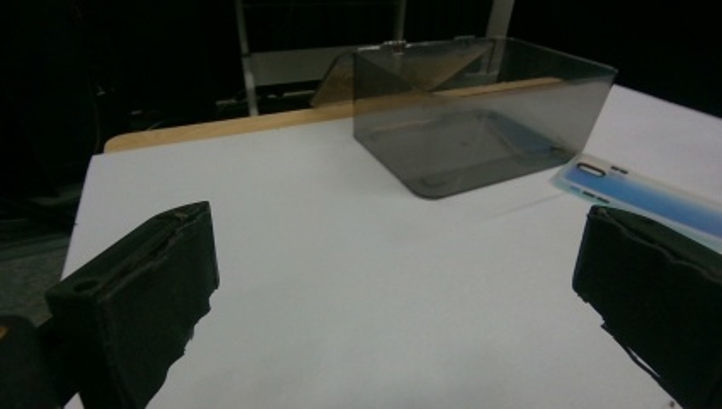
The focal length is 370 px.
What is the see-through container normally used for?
It is normally used for storing things.
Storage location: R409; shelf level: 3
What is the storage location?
The storage location is R409.
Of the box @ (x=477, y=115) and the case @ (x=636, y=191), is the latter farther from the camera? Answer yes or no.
Yes.
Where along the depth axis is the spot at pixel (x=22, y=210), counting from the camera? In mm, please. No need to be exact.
Roughly 1175 millimetres.
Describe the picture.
A clear grey plastic box with its lid open and a flat blue and white item sit on a white tabletop, with two dark gripper fingers in the foreground.
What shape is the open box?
Rectangular, with rounded corners.
